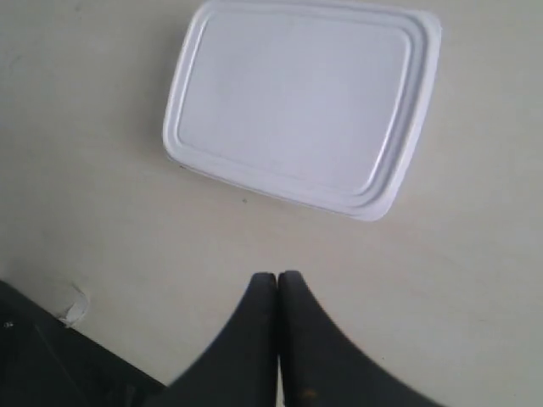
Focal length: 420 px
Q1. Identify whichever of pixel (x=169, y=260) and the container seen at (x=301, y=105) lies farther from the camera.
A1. pixel (x=169, y=260)

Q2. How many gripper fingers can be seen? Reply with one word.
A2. Two

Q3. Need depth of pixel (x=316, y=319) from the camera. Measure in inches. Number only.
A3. 3.5

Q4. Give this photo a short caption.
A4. White tray or lid on a pale surface

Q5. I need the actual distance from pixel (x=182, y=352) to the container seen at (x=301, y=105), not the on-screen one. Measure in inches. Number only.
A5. 10.0

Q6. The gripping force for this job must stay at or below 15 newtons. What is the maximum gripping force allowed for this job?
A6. 15 newtons

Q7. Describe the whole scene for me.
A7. A white rectangular item with rounded corners, like a lid or shallow tray, lies on a plain beige surface. Dark, pointed gripper fingers reach in from the bottom edge. Another dark shape fills the lower left corner, with a small whitish mark or scrap beside it.

